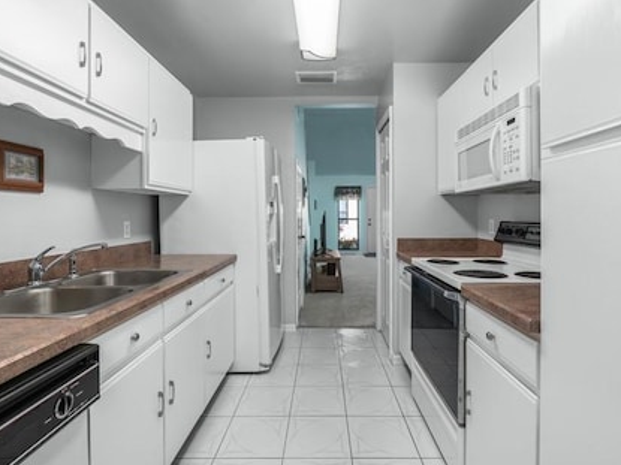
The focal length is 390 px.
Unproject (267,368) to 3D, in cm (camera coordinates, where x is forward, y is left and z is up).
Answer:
(307, 32, -102)

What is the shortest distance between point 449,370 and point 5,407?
1.59m

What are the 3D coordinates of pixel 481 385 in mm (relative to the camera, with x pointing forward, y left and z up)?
(1511, -652, -575)

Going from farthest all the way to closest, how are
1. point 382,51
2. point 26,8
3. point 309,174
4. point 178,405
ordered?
point 309,174
point 382,51
point 178,405
point 26,8

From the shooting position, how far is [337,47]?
2853mm

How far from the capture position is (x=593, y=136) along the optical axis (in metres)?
0.86

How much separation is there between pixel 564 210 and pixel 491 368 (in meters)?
0.69

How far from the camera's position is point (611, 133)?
2.61ft

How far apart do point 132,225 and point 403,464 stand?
7.50 feet

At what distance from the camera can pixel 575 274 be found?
0.94 m

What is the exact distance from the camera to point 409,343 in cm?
271

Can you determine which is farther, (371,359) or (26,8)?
(371,359)

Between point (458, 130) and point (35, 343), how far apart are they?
2466 millimetres

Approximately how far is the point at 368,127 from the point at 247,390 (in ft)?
21.1

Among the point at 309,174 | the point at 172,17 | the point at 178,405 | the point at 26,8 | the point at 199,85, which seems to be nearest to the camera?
the point at 26,8

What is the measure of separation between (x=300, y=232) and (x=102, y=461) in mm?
3576

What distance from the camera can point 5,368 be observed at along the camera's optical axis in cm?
84

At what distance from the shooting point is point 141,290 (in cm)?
162

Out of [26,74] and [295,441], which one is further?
[295,441]

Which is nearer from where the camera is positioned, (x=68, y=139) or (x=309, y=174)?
(x=68, y=139)

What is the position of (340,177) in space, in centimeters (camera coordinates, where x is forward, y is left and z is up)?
(1130, -89, 163)

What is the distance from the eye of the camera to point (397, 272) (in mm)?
3141

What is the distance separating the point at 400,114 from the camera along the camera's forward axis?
3.14 m
